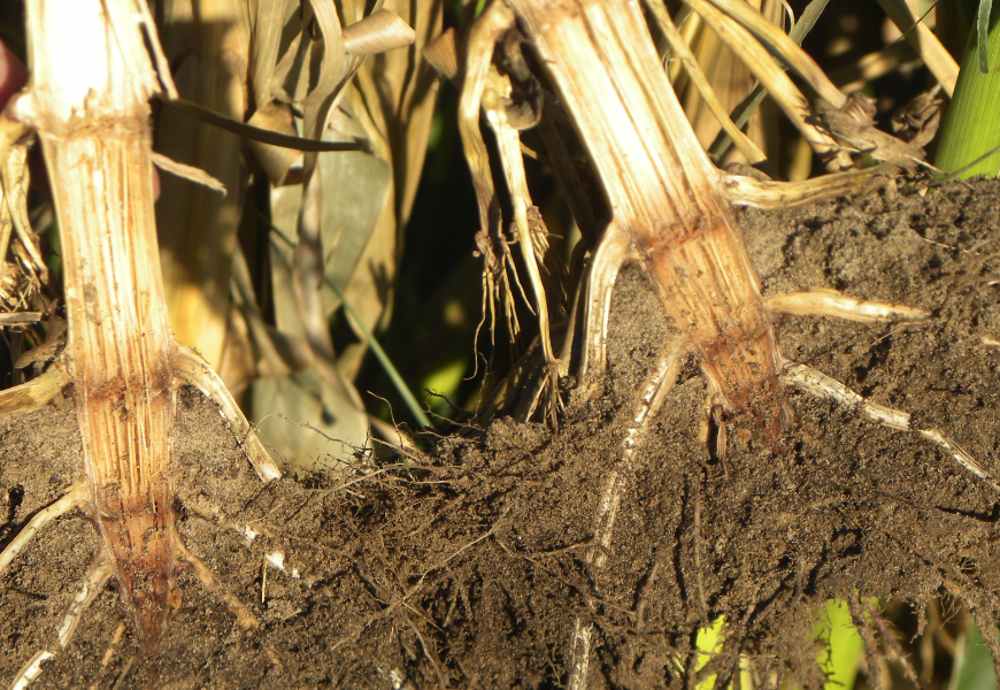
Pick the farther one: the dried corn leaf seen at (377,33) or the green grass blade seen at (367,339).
The green grass blade.
